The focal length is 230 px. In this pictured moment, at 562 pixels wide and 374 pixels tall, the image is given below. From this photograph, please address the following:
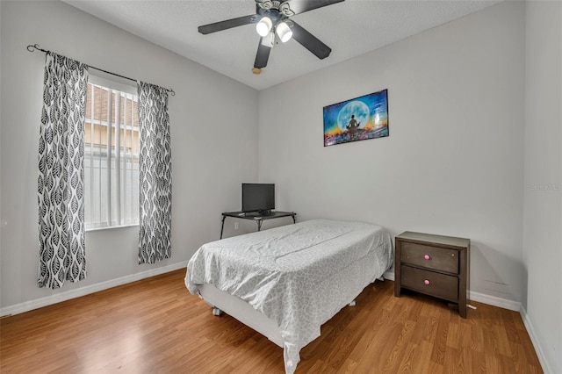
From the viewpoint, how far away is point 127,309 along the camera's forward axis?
2.12m

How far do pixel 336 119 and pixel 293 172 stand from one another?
3.47ft

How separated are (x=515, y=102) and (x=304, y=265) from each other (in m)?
2.43

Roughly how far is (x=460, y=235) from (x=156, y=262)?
349 centimetres

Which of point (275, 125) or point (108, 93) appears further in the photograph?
point (275, 125)

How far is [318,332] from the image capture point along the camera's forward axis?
4.86 ft

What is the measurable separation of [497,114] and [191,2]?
121 inches

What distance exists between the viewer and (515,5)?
6.89 feet

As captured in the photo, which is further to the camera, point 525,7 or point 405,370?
point 525,7

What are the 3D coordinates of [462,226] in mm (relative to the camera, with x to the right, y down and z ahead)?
(1846, 407, 2346)

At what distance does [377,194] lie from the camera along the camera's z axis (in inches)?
114

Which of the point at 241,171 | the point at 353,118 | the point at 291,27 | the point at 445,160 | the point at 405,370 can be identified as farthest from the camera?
the point at 241,171

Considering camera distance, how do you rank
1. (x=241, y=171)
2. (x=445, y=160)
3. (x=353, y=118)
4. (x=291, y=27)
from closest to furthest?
(x=291, y=27) → (x=445, y=160) → (x=353, y=118) → (x=241, y=171)

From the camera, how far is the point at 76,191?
2199 millimetres

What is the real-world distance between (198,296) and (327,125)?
2719mm

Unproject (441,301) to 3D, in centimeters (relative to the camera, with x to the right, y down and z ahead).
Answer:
(156, 112, 224)

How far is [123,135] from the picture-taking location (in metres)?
2.67

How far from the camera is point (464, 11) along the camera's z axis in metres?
2.28

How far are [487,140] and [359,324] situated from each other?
2096 mm

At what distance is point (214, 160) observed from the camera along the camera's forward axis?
3568mm

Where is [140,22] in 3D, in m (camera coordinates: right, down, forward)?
(-1.50, -1.77, 2.47)

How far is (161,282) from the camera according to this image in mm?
2721

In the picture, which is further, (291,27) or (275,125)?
(275,125)
